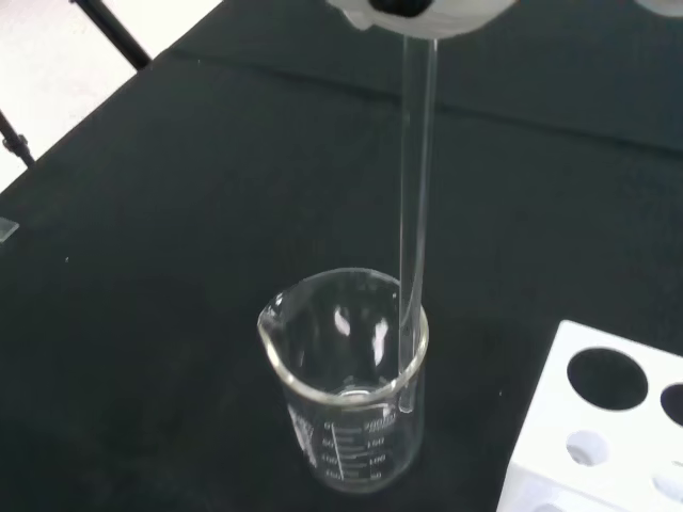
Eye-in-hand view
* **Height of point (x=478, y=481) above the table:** 0.0 cm
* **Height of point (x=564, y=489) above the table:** 7.9 cm
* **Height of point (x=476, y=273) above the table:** 0.0 cm
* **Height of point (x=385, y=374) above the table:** 3.9 cm
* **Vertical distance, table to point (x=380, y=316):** 7.7 cm
